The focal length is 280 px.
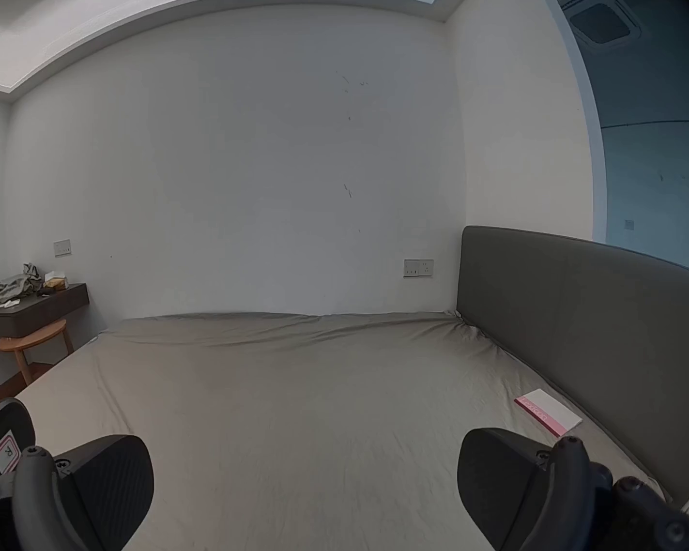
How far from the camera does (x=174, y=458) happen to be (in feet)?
1.459

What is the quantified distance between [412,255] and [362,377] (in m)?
0.813

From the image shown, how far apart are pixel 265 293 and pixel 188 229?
53.9 cm

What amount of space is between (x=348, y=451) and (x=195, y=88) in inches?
68.00

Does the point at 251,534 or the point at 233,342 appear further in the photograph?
the point at 233,342

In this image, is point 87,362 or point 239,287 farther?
point 239,287

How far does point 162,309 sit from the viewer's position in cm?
131.4

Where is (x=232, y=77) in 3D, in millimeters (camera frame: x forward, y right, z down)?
(1149, -537, -1077)

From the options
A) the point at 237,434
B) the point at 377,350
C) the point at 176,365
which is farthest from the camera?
the point at 377,350

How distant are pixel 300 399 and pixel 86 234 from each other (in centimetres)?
159.7

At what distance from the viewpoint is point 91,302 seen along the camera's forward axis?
1219 mm

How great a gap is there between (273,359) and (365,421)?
1.484 ft

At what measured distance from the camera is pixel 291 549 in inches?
11.59

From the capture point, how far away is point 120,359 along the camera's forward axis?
0.828 meters

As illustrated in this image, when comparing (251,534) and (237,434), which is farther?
(237,434)

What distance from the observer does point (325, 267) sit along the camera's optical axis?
4.648 ft

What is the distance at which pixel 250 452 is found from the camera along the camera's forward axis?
1.679 feet

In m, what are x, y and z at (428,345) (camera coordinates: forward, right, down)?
(1.117, 0.363, 0.289)

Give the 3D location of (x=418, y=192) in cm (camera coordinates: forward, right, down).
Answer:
(141.6, 39.8, -44.0)

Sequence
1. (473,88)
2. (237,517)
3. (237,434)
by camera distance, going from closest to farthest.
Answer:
1. (237,517)
2. (237,434)
3. (473,88)

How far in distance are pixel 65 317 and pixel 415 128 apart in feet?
8.116

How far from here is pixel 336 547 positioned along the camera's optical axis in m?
0.306

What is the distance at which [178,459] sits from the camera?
1.457 feet
